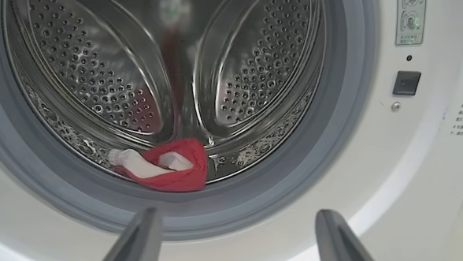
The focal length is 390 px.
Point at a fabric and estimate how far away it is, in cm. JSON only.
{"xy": [167, 169], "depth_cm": 40.9}
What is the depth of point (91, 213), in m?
0.342
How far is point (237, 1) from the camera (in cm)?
57.4
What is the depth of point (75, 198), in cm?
33.3
